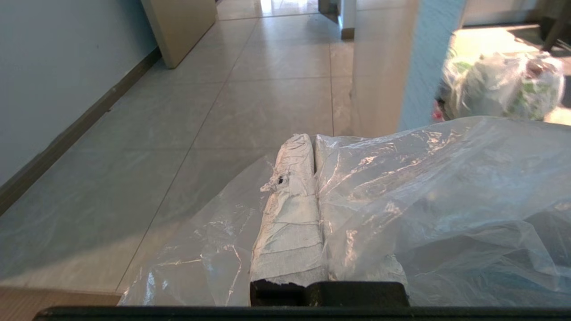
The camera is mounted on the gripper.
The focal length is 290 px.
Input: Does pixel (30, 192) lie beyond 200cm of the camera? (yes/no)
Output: no
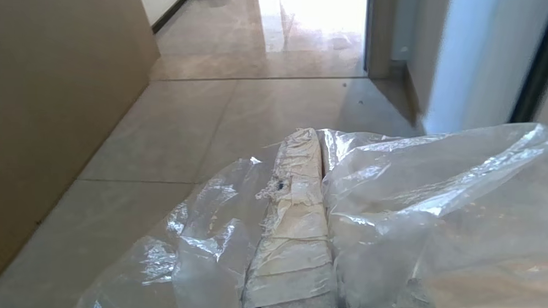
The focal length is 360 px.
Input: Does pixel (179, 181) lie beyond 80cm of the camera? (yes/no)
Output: yes
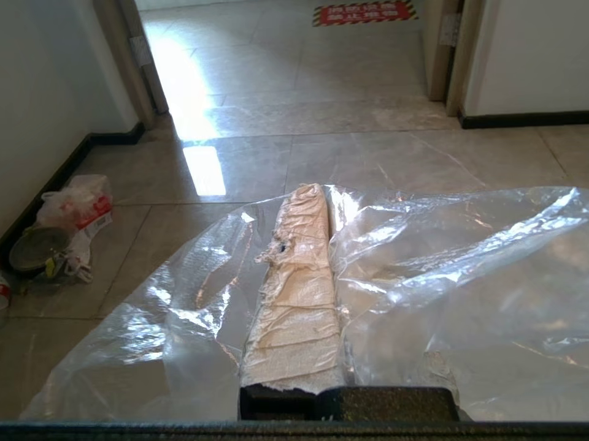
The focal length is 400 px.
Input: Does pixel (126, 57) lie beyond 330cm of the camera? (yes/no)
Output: no
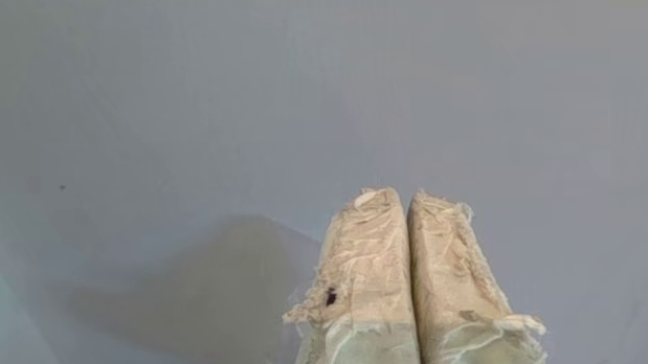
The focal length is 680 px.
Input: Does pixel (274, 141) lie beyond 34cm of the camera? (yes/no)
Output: yes
